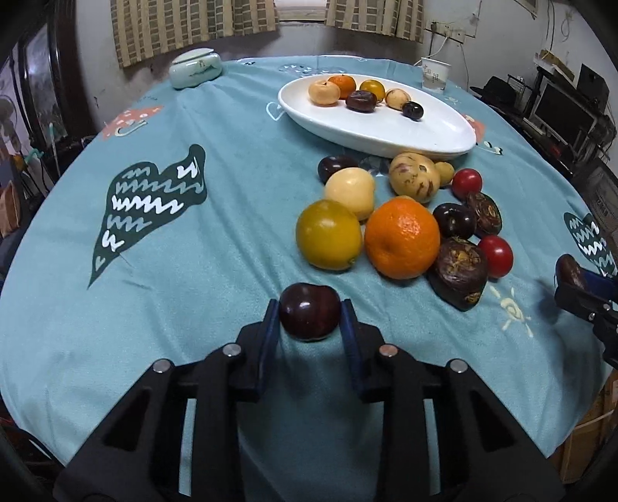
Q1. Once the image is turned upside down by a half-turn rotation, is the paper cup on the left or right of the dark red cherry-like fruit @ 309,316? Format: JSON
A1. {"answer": "left"}

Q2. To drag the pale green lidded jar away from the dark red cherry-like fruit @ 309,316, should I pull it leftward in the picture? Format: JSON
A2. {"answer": "yes"}

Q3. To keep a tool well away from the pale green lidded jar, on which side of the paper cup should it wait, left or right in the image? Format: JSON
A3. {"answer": "right"}

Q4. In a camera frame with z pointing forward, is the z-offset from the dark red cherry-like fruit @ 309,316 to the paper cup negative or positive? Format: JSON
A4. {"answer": "positive"}

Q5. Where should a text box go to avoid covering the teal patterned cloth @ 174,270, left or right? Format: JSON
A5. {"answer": "right"}

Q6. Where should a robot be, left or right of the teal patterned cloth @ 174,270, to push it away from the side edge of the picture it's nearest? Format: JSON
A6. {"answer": "left"}

